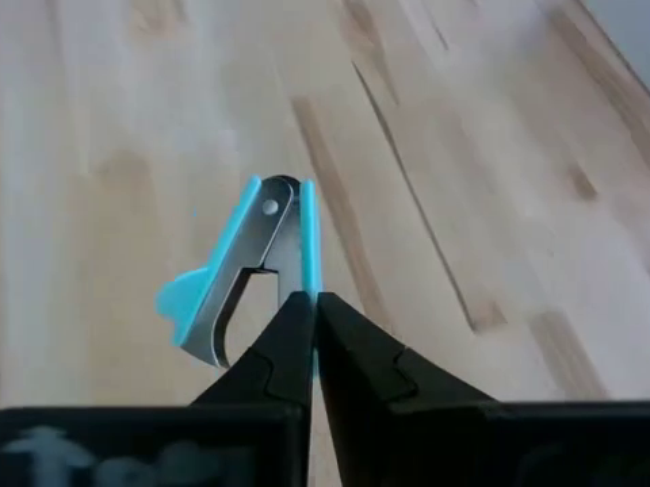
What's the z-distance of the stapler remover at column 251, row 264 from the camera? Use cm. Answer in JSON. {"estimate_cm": 12.3}
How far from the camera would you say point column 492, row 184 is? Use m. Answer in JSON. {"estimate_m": 0.237}
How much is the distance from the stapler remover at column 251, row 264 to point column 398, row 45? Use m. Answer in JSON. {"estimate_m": 0.204}
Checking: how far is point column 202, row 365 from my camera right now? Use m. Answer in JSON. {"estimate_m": 0.203}
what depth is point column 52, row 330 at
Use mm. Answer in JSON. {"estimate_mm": 207}
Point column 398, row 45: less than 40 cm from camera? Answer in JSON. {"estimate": true}
